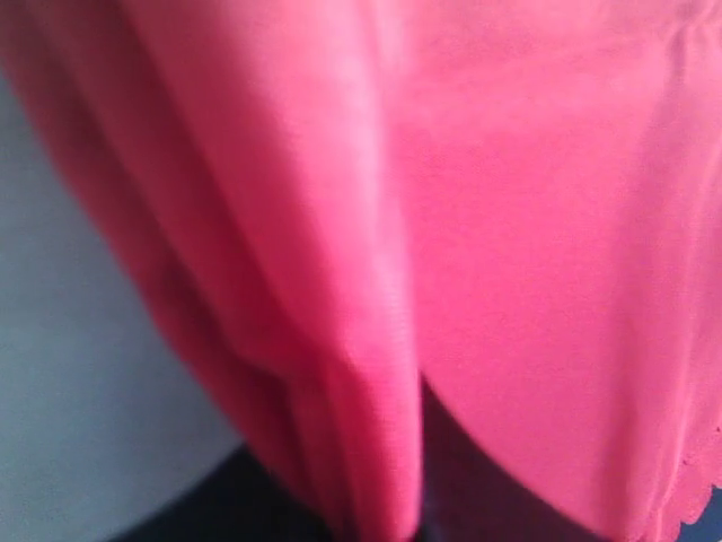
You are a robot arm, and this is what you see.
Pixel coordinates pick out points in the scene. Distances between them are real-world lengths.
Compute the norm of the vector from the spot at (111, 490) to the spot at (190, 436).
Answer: around 1.7 cm
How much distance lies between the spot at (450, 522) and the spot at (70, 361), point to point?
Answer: around 7.1 cm
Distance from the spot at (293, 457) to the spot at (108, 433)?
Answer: around 4.8 cm
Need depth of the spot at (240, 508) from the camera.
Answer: around 6.3 cm
